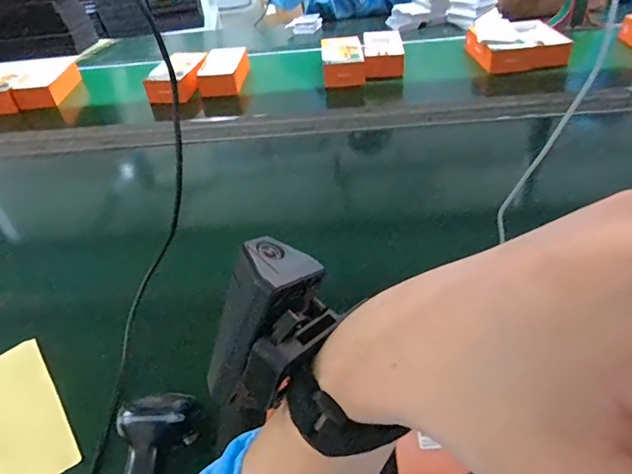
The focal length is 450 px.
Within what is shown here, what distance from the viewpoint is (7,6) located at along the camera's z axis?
4.296ft

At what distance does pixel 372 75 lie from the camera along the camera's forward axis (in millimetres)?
1060

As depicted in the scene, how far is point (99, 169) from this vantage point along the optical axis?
102.5cm

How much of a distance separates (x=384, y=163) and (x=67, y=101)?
2.781ft

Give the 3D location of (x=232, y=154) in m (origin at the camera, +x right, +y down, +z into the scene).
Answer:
(-0.172, -0.171, 0.923)

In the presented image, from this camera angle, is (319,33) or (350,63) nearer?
(350,63)

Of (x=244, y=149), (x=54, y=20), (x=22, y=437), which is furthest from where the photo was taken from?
(x=54, y=20)

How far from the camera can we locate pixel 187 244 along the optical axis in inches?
38.70

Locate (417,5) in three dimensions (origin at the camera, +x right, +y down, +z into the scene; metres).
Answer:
(0.307, -0.702, 1.362)

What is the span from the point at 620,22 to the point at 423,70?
46.0 centimetres

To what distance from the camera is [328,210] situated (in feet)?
3.312

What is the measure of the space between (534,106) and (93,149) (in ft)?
3.083

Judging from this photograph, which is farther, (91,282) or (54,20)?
(54,20)

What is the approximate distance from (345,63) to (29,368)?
85.4cm

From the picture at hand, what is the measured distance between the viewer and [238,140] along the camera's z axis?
91.6 centimetres

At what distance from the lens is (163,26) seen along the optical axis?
219.2 centimetres

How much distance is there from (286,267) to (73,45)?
4.896ft

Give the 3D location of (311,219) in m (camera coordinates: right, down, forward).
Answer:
(-0.010, -0.039, 1.022)

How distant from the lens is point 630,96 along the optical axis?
816mm

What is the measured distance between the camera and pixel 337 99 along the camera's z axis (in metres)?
1.126

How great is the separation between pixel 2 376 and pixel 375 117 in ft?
2.444

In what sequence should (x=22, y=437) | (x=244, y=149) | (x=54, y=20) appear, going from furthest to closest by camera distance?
(x=54, y=20) > (x=244, y=149) > (x=22, y=437)

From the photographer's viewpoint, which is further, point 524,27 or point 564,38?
point 524,27
